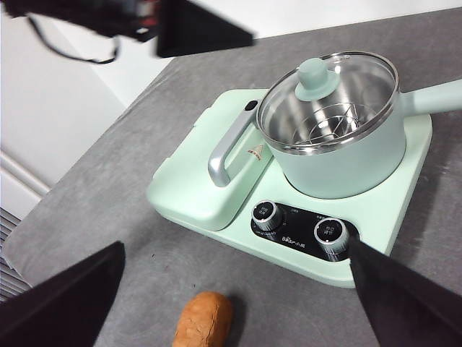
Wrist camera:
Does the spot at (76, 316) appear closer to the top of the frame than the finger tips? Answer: No.
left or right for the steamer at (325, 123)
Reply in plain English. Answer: My answer: right.
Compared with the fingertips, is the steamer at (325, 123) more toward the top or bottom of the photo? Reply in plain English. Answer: The steamer at (325, 123) is nearer the top of the photo than the fingertips.
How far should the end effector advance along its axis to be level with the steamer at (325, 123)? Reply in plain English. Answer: 279 mm from the fingertips.
